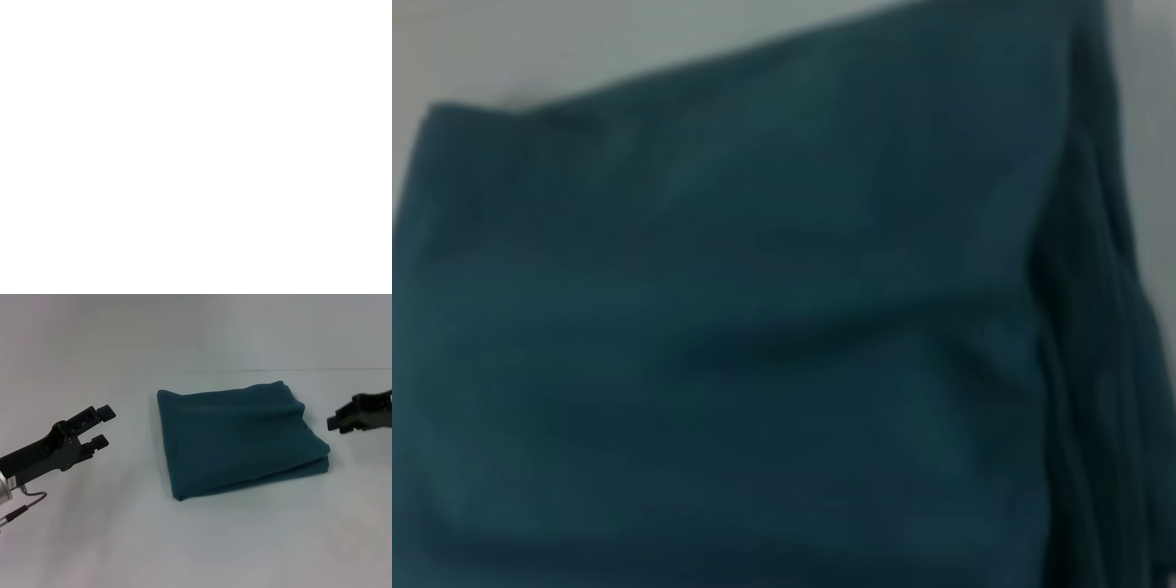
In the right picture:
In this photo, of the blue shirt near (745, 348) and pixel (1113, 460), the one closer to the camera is pixel (1113, 460).
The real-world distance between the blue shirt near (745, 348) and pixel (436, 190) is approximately 15.7 centimeters.
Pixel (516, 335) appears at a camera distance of 37.0 centimeters.
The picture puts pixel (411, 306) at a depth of 39.9 centimeters.
